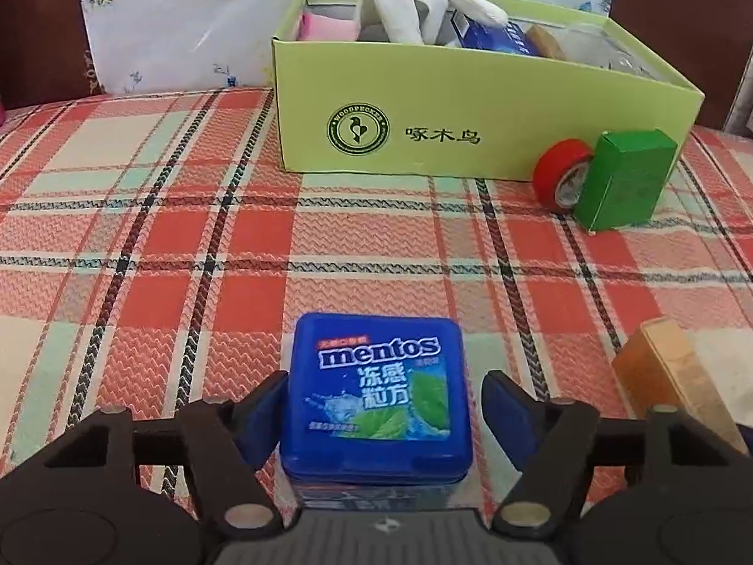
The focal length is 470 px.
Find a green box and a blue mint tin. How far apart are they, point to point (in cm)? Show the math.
Green box: at (337, 93), depth: about 24.5 cm
Blue mint tin: at (376, 389), depth: about 11.4 cm
Difference in the image plane: about 12.8 cm
Depth difference = 24.5 - 11.4 = 13.1 cm
Straight-line distance = sqrt(difference in the image plane^2 + depth difference^2) = sqrt(12.8^2 + 13.1^2) = 18.3 cm
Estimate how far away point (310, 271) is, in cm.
23.1
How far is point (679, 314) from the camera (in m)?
0.233
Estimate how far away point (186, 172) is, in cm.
27.7
